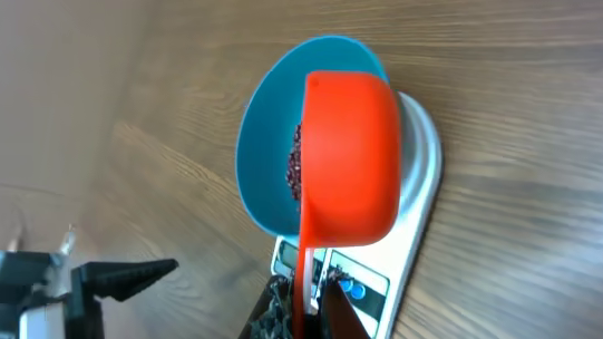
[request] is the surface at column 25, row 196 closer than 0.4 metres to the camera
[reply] no
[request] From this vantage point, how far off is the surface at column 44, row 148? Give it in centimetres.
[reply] 88.0
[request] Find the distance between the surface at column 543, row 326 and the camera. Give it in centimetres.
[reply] 23.6
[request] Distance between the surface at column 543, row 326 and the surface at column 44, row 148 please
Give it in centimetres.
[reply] 102.1
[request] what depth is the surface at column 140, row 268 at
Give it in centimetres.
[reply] 35.1
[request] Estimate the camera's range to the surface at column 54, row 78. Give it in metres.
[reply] 0.845
